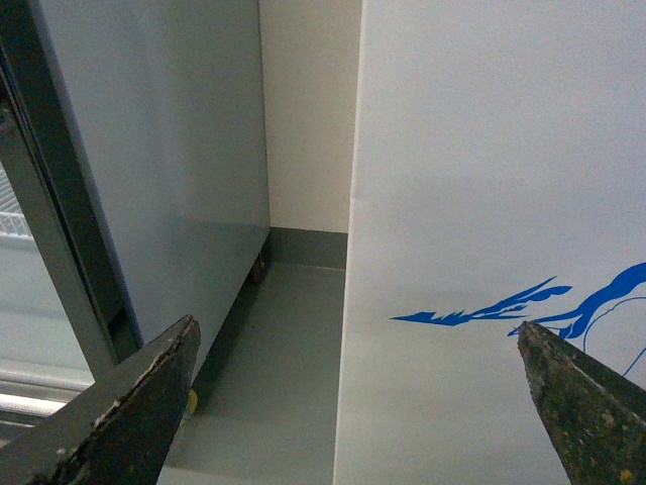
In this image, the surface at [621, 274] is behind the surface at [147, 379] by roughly 17.1 cm.
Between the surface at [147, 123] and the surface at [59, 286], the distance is 18.3 cm.
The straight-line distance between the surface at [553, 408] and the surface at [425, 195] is 16.0 cm.
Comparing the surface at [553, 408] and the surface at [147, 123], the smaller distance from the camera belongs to the surface at [553, 408].
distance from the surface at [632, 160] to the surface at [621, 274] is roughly 7.6 cm
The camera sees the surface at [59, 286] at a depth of 36.6 cm.
